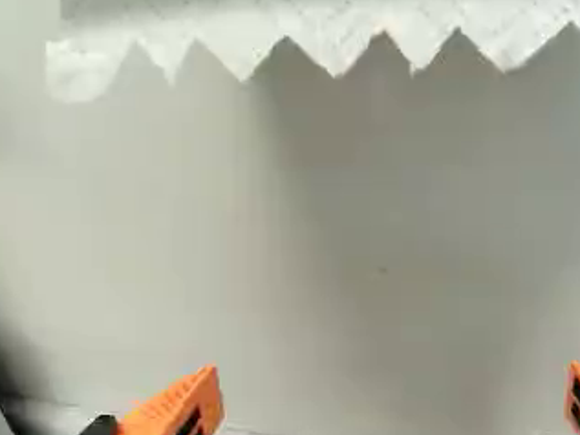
Which lies at a shorter distance from the camera: the spot at pixel x=447, y=293 or the spot at pixel x=180, y=46? Format: JSON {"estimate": "spot at pixel x=180, y=46"}
What's the distance to the spot at pixel x=440, y=432 from the camera position in centimeters? Format: JSON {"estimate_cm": 37.2}
Work out which of the spot at pixel x=288, y=141 and the spot at pixel x=174, y=196 is closer to the camera. Format: JSON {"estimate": "spot at pixel x=288, y=141"}
What distance separates the spot at pixel x=290, y=254 from the camera in centimeters? Format: JSON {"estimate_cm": 36.8}
Please tell me the depth of the spot at pixel x=319, y=22 as seen from the camera. Answer in centimeters. Format: JSON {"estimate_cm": 11.3}
